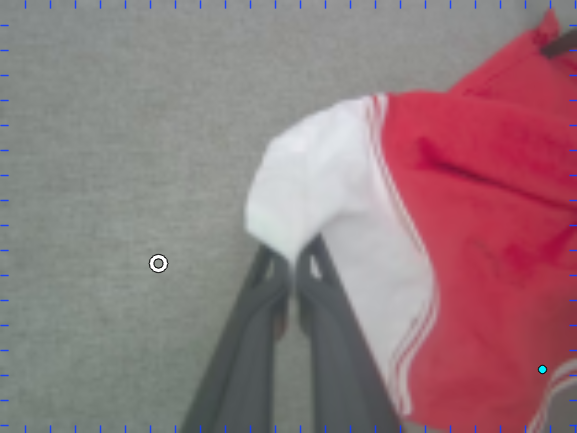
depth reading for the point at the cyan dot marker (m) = 0.177
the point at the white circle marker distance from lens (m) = 0.164
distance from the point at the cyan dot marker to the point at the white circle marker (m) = 0.205
